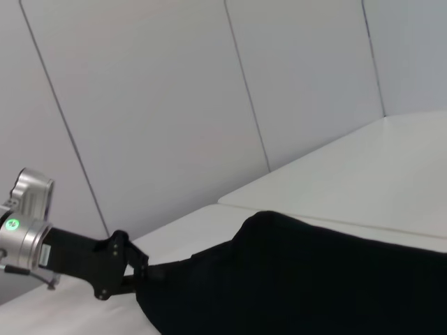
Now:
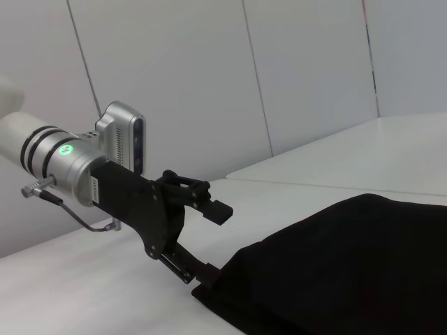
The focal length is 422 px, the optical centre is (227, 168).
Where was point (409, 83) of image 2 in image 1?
[414, 76]
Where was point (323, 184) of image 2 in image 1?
[318, 214]
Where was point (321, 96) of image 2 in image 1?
[318, 98]
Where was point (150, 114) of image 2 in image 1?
[129, 139]
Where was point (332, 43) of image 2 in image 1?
[327, 39]
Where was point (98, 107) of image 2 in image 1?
[70, 138]
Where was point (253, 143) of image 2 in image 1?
[247, 157]
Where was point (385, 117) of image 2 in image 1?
[391, 117]
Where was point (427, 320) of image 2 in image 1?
out of view
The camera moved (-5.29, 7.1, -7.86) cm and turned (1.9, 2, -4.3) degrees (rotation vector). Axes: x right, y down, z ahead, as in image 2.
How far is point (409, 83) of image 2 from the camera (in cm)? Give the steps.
Same point in image 1: (414, 76)
Lens distortion: small
Without the rotation = (414, 76) rotated by (-1.9, -2, 4.3) degrees = (401, 105)
Shift in y = 105 - 83 = 22 px
Pixels from centre = 105 - 168 = -63 px
Depth = (focal length * move down - pixels from centre * move ahead) / shift = (422 * 7.1 - (-63) * (-7.86)) / 22 = (2996.2 - 495.18) / 22 = 2501.02 / 22 = 113.7 cm
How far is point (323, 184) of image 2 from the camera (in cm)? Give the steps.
Same point in image 1: (318, 214)
Lens distortion: small
Without the rotation = (318, 214) rotated by (-1.9, -2, 4.3) degrees = (299, 234)
Shift in y = 234 - 184 = 50 px
Pixels from centre = 234 - 168 = 66 px
Depth = (focal length * move down - pixels from centre * move ahead) / shift = (422 * 7.1 - 66 * (-7.86)) / 50 = (2996.2 - (-518.76)) / 50 = 3514.96 / 50 = 70.3 cm
